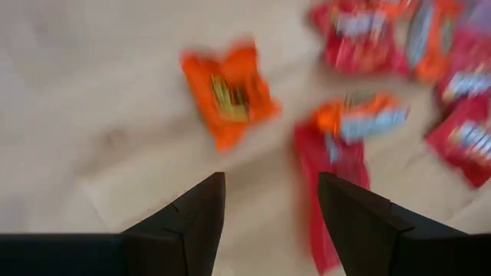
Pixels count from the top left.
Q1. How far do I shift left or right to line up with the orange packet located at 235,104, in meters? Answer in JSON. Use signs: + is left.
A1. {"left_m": 0.017}

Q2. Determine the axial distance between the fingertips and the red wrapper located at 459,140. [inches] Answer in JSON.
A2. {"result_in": 4.0}

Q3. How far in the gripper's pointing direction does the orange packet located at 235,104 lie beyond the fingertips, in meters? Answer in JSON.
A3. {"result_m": 0.053}

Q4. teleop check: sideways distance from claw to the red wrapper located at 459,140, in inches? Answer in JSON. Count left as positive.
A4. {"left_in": -6.7}

